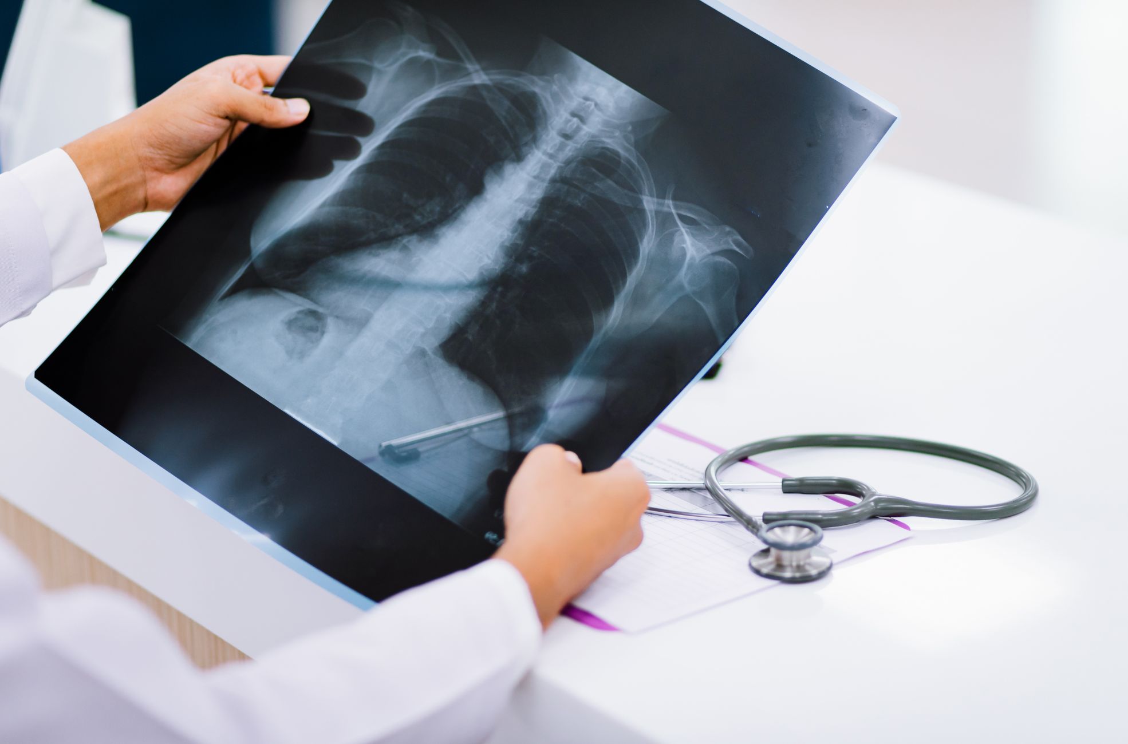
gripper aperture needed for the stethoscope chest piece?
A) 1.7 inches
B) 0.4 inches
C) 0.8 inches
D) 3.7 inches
A
